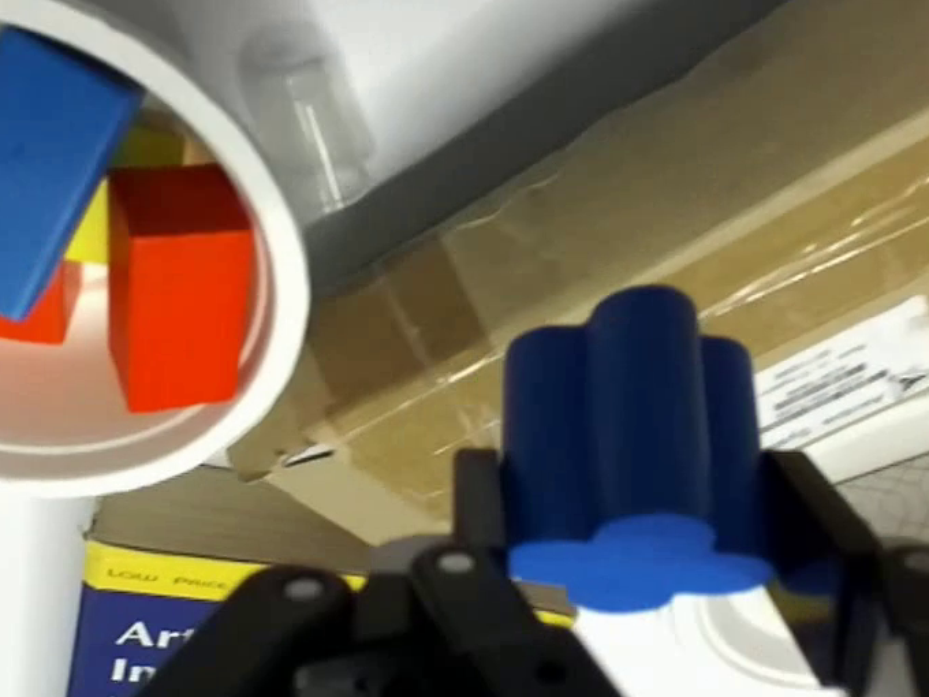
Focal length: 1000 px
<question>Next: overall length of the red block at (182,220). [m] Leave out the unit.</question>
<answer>0.066</answer>
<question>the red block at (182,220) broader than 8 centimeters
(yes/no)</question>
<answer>no</answer>
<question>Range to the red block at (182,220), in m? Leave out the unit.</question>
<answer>0.241</answer>
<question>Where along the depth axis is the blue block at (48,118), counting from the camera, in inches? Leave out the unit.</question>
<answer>8.8</answer>
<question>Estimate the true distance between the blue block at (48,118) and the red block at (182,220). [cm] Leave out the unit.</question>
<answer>3.7</answer>
